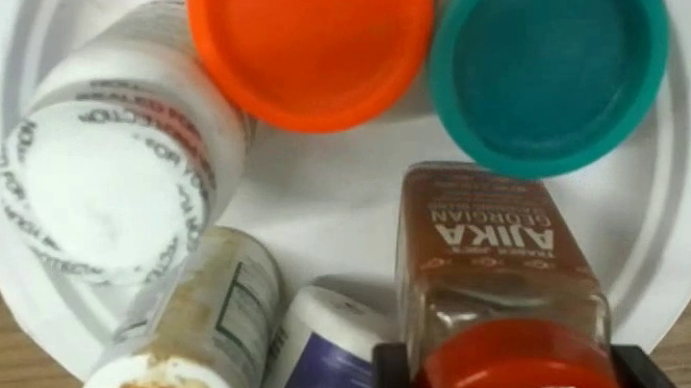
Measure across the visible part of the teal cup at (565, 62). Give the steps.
Real span ≈ 4.9 cm
Opposite edges: (445, 13), (654, 98)
Span in pixels = √((654 - 445)² + (98 - 13)²) = 226 px
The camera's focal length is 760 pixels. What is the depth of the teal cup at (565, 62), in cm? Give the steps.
Distance from the camera = focal length × real span / span in pixels = 760 × 4.9 / 226 = 16.5 cm
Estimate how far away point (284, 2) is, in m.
0.16
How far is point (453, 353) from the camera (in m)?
0.14
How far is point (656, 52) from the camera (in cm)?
15.8
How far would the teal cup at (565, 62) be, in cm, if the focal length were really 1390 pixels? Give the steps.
Distance from the camera = focal length × real span / span in pixels = 1390 × 4.9 / 226 = 30.1 cm
